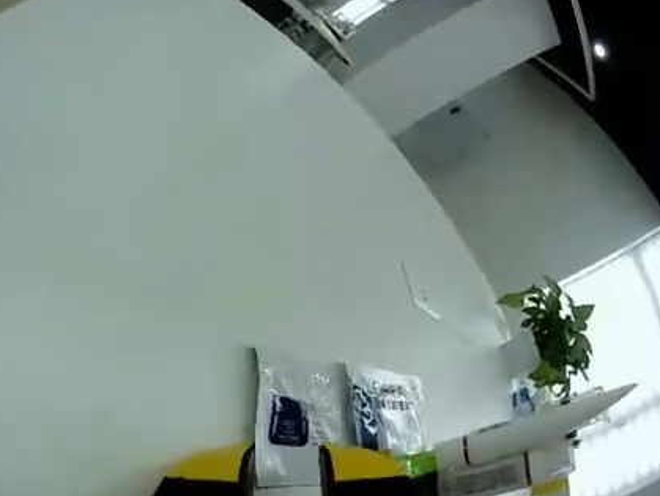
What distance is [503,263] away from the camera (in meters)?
2.45

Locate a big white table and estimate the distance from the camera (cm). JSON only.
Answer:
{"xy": [81, 240], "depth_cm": 9.5}

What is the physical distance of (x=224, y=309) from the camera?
5.40 inches

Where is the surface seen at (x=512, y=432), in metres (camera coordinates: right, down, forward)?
(0.145, 0.130, 0.196)

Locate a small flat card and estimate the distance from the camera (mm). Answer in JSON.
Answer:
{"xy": [421, 292], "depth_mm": 397}

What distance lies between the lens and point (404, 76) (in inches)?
90.03

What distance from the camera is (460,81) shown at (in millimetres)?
2323

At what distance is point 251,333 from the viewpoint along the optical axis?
5.65 inches

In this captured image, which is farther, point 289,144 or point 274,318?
point 289,144

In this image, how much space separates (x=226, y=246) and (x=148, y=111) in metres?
0.09

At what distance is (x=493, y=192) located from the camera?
2682 millimetres

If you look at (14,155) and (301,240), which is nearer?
(14,155)

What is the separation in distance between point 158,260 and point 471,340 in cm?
57.9

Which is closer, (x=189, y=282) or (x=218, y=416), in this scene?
(x=218, y=416)

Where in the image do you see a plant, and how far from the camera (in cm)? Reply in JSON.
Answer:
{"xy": [555, 340], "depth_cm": 85.3}

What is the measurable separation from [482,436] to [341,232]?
0.20 m

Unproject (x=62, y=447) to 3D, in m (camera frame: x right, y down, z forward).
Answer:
(-0.074, 0.054, 0.057)

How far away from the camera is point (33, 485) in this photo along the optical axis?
43mm

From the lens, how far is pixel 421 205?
2.401ft

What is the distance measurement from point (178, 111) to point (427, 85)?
2649 millimetres
